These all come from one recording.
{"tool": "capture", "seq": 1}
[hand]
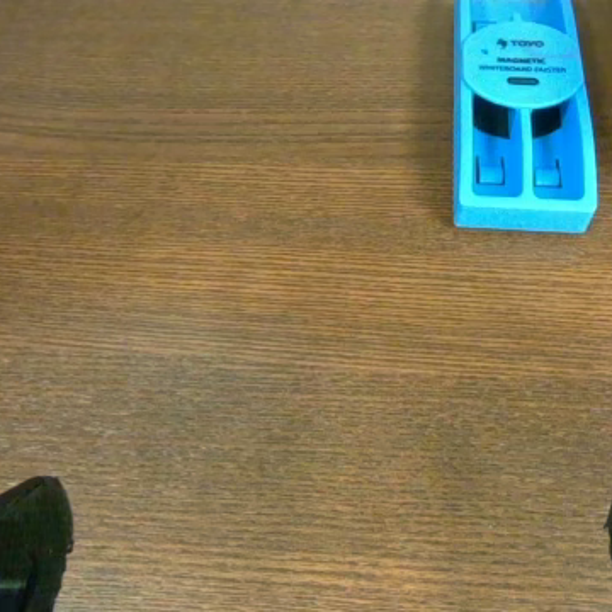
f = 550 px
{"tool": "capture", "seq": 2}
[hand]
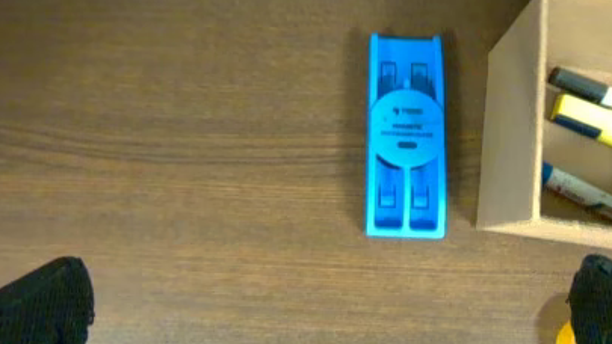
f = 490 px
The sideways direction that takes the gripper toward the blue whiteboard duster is right.
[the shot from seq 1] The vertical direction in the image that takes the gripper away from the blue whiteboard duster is down.
